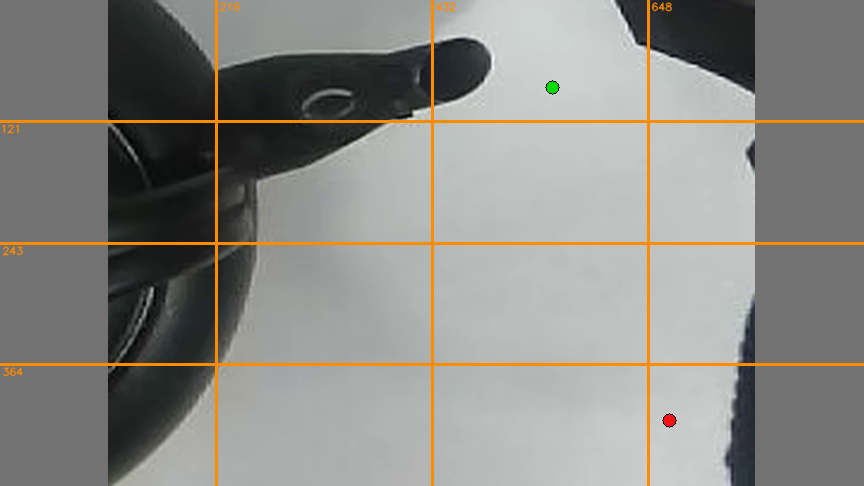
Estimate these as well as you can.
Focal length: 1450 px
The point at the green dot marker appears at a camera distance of 40.3 centimetres.
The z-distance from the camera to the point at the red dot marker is 42.8 centimetres.
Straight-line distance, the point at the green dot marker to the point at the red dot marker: 10.4 centimetres.
